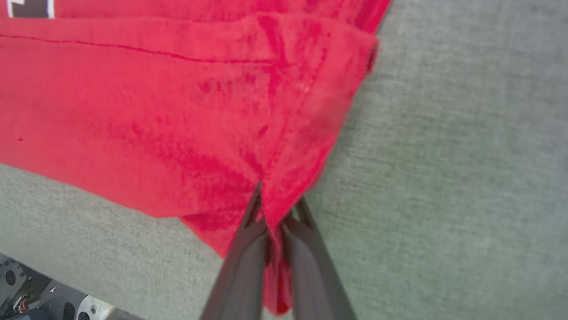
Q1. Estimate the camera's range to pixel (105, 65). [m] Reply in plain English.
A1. Pixel (105, 65) sits 0.108 metres from the camera.

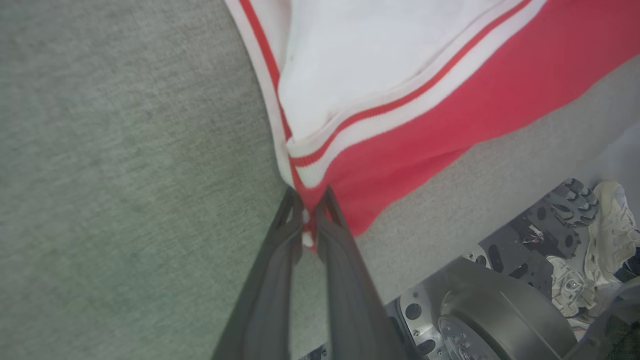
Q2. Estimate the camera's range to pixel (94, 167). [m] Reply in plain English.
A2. Pixel (94, 167) sits 0.083 metres from the camera.

